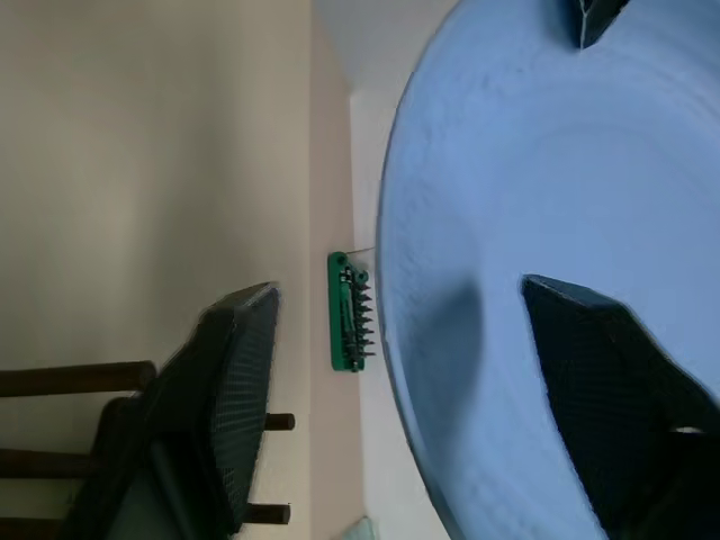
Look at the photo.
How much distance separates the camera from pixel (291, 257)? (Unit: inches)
17.6
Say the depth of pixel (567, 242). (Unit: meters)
0.129
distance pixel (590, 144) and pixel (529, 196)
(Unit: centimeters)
3.4
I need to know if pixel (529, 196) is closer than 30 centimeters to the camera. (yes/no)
yes
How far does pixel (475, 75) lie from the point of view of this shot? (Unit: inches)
4.4
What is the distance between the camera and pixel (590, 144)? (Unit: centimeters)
14.0
